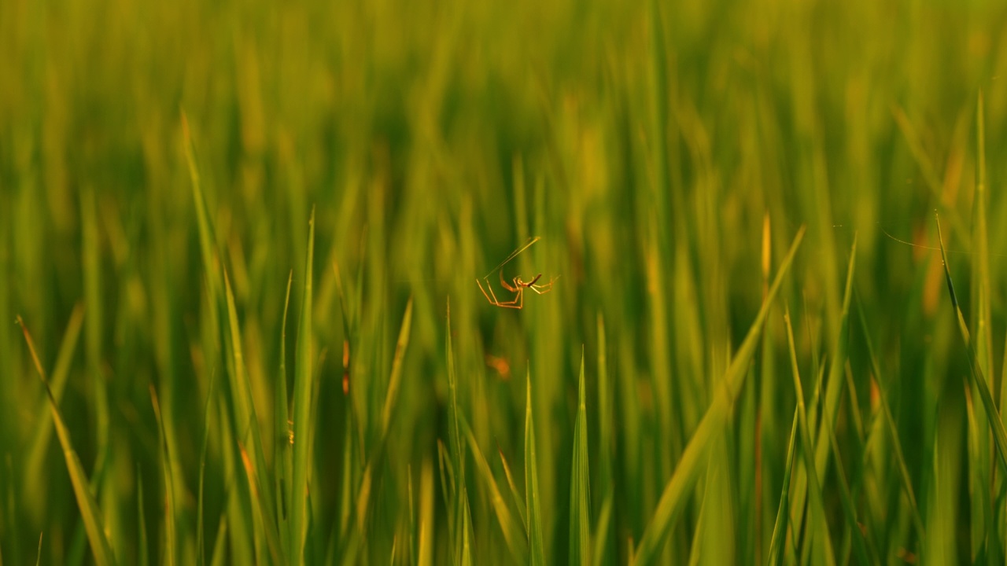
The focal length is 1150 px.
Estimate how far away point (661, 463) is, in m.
0.534
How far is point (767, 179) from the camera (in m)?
0.719
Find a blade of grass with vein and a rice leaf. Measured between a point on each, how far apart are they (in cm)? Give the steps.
Blade of grass with vein: at (981, 341), depth ≈ 48.9 cm
Rice leaf: at (706, 429), depth ≈ 47.1 cm
Gap across the image ≈ 12.6 cm
Depth gap = 48.9 − 47.1 = 1.8 cm
Distance = √(gap across the image² + depth gap²) = √(12.6² + 1.8²) = 12.7 cm
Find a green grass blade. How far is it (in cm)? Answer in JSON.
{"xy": [252, 431], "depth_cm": 48.0}
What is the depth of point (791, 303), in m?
0.618
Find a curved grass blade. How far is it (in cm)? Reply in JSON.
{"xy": [283, 429], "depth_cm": 47.7}
